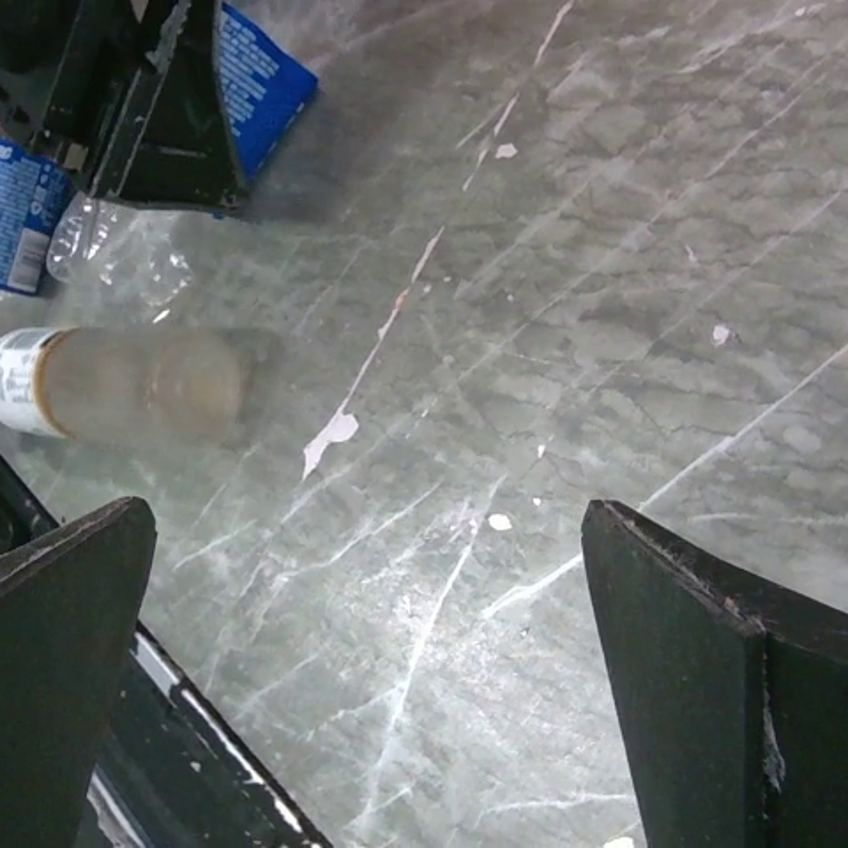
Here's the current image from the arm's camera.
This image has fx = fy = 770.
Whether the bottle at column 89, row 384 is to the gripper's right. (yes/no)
no

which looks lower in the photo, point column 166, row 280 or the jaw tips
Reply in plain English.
In the photo, the jaw tips appear lower than point column 166, row 280.

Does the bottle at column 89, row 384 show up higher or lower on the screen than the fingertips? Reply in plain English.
The bottle at column 89, row 384 is higher in the picture.

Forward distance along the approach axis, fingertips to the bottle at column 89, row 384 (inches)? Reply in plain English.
The remaining forward travel before the fingers are even with the bottle at column 89, row 384 is 6.0 inches.

